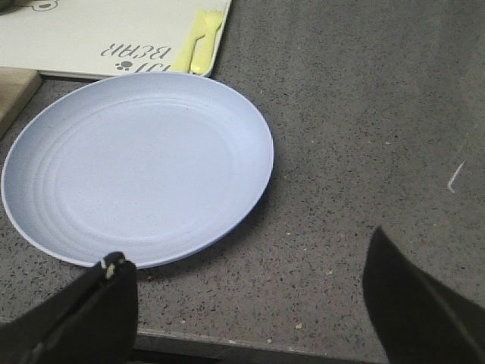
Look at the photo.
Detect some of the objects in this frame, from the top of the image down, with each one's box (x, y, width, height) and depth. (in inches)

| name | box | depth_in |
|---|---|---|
| yellow plastic fork | [170, 9, 37, 64] | 18.2 |
| yellow plastic fork | [191, 11, 33, 63] | 17.9 |
| light blue plate | [2, 73, 272, 195] | 13.7 |

